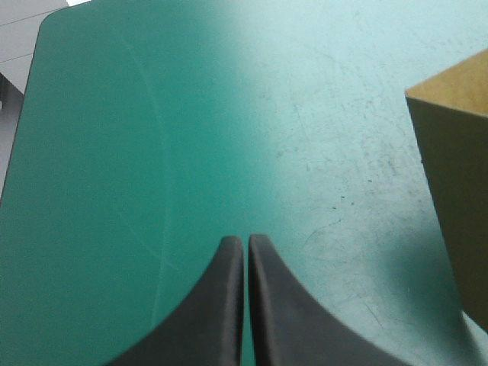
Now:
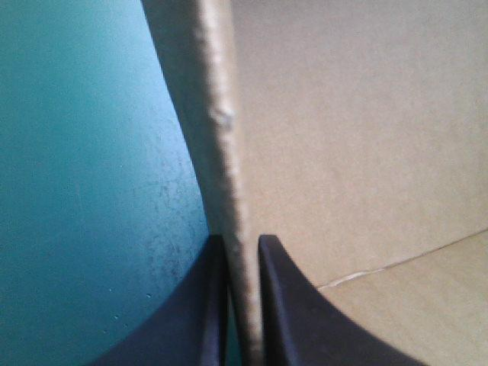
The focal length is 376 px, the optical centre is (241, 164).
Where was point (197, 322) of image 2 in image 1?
on the gripper
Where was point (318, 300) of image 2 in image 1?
on the gripper
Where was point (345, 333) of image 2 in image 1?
on the gripper
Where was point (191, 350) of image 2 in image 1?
on the gripper
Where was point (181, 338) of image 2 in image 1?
on the gripper
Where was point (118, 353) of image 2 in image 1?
on the gripper
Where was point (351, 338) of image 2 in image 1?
on the gripper
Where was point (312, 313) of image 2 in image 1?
on the gripper
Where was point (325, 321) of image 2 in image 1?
on the gripper
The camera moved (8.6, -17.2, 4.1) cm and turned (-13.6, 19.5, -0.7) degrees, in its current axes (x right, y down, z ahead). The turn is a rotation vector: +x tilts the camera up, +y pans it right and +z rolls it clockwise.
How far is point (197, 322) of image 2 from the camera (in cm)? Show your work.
In image 1: it moves with the camera, so can't triangulate
Depth by eye ≈ 7.2 cm
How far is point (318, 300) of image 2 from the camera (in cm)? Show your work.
In image 1: it moves with the camera, so can't triangulate
Depth by eye ≈ 7.9 cm
